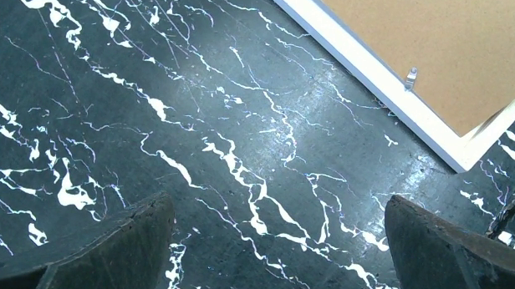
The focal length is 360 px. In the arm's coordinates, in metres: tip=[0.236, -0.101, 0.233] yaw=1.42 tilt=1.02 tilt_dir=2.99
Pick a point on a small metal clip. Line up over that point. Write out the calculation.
Small metal clip: at (411, 77)
Going straight down, the gripper lands at: (278, 204)
Gap right in the picture ≈ 0.130 m
Gap up in the picture ≈ 0.125 m
Picture right, in the arm's axes = (cos(yaw), sin(yaw)) = (cos(1.42), sin(1.42)) = (0.150, 0.989)
Picture up, in the arm's axes = (-sin(yaw), cos(yaw)) = (-0.989, 0.150)
Move = gap right · picture right + gap up · picture up = 0.130 · (0.150, 0.989) + 0.125 · (-0.989, 0.150) = (-0.104, 0.147) m
Target = tip + move = (0.236, -0.101) + (-0.104, 0.147) = (0.132, 0.046) m
Distance to move = √((-0.104)² + 0.147²) = 0.180 m
Lined up to begin with (within 0.02 m)? 0.180 ≥ 0.02, so no
